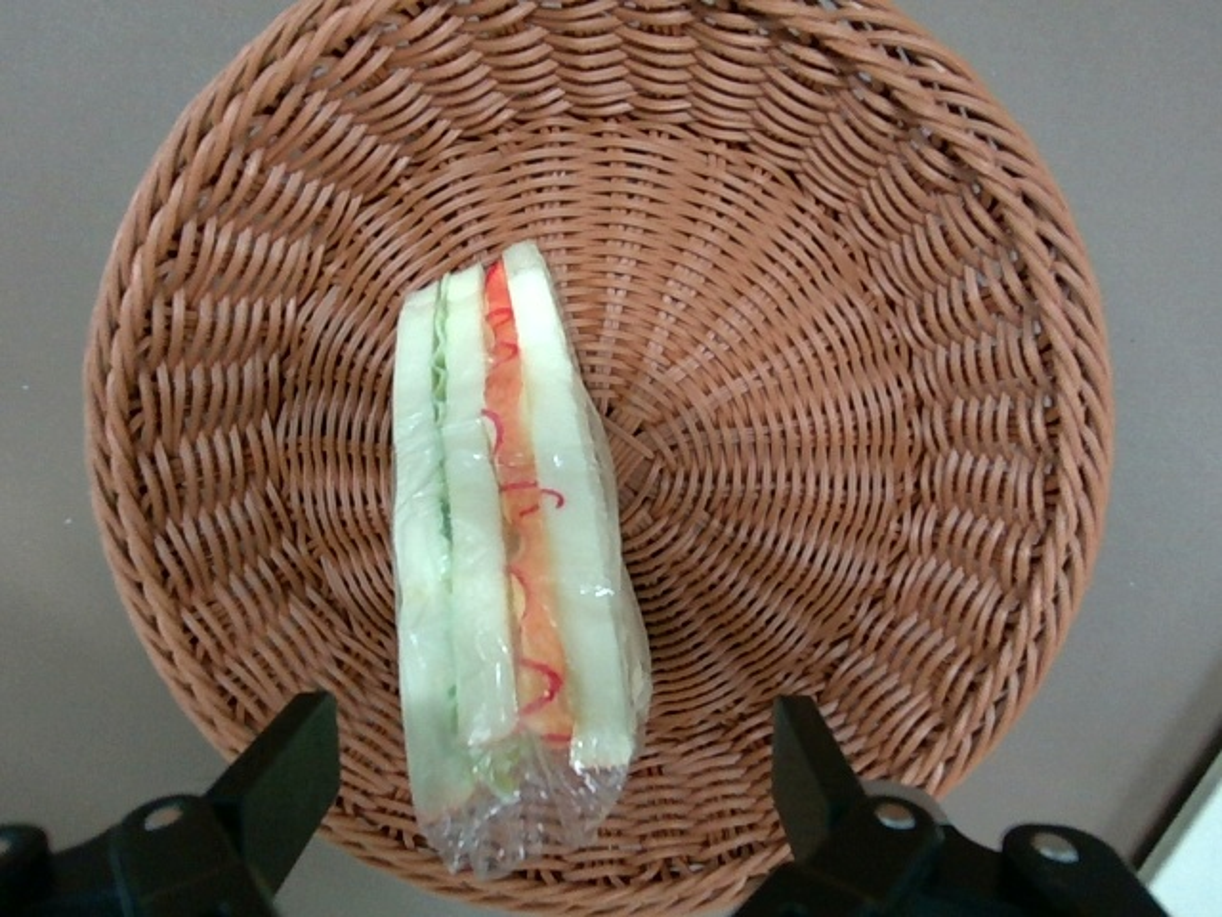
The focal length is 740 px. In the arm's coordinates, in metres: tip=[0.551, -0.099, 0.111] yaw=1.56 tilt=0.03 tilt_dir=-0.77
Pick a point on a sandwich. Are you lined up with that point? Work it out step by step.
Sandwich: at (508, 575)
Spot straight below the gripper: (561, 705)
Offset right in the picture ≈ -0.011 m
Offset up in the picture ≈ 0.027 m
Picture right, in the arm's axes = (cos(yaw), sin(yaw)) = (cos(1.56), sin(1.56)) = (0.011, 1.000)
Picture up, in the arm's axes = (-sin(yaw), cos(yaw)) = (-1.000, 0.011)
Move = offset right · picture right + offset up · picture up = -0.011 · (0.011, 1.000) + 0.027 · (-1.000, 0.011) = (-0.027, -0.011) m
Goal = tip + move = (0.551, -0.099) + (-0.027, -0.011) = (0.524, -0.110) m
Distance to move = √((-0.027)² + (-0.011)²) = 0.029 m
Lined up (within 0.02 m)? 0.029 ≥ 0.02, so no
